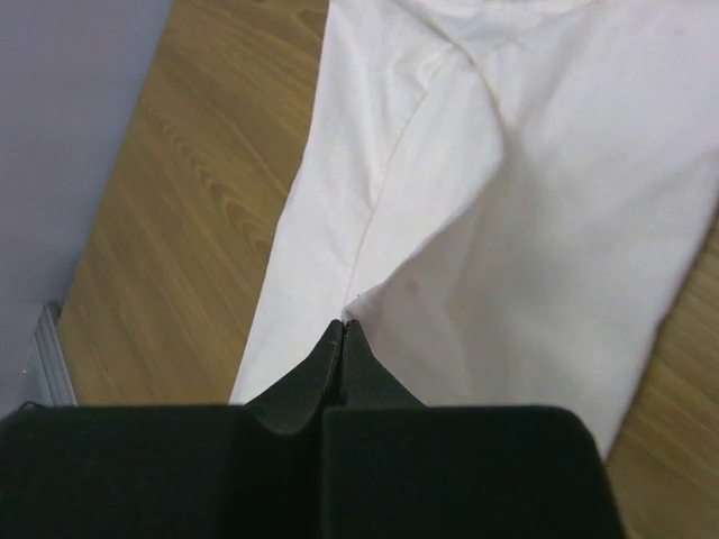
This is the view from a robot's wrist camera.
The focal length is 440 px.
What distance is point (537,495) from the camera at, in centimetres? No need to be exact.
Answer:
Estimated at 3 cm.
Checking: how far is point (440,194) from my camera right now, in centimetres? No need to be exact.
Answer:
24 cm, roughly.
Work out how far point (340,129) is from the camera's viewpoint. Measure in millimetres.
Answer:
About 282 mm.
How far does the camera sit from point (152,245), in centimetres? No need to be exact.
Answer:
48 cm from the camera.
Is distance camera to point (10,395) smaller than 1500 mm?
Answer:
Yes
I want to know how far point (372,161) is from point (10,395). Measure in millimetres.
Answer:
It's about 849 mm.
